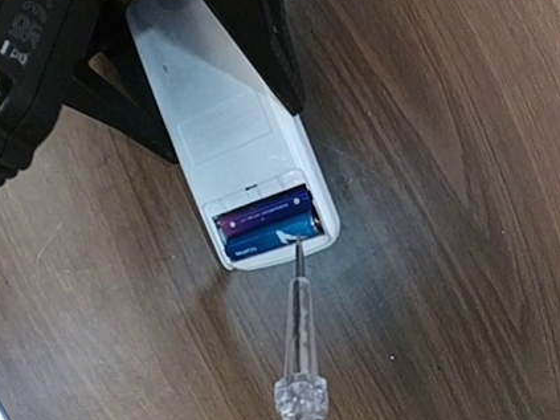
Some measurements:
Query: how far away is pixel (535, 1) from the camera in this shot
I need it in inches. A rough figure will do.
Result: approx. 10 in
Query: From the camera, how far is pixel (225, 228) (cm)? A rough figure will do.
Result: approx. 19 cm
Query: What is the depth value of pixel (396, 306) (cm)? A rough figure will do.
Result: approx. 22 cm
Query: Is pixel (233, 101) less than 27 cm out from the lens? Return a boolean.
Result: true
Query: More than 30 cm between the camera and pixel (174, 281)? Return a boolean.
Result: false
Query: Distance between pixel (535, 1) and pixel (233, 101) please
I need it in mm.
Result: approx. 227 mm
